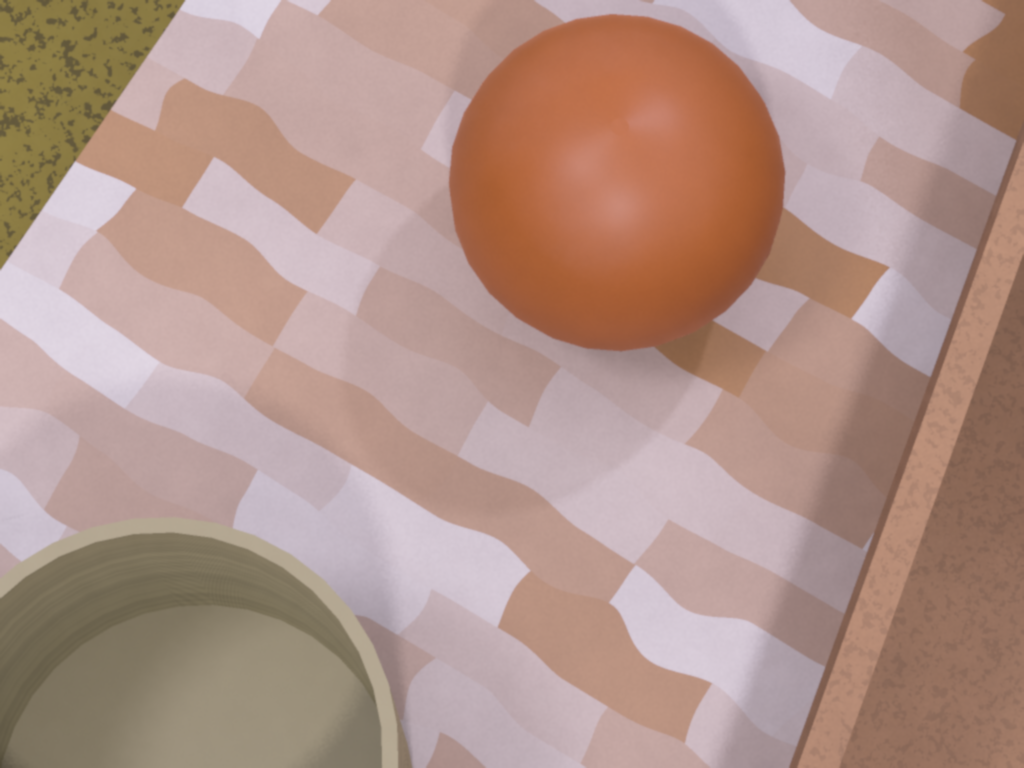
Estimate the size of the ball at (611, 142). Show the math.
Physical span ≈ 7.0 cm
Opposite edges: (593, 16), (641, 348)
Apparent span = sqrt((641 - 593)^2 + (348 - 16)^2) = 335 px
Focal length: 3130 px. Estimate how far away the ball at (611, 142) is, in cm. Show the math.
Depth = focal length * physical span / apparent span = 3130 * 7.0 / 335 = 65.4 cm
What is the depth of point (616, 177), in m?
0.63
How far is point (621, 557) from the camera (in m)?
0.68
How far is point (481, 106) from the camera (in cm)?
64.8
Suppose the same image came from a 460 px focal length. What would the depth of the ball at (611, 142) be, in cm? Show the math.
Depth = focal length * physical span / apparent span = 460 * 7.0 / 335 = 9.6 cm
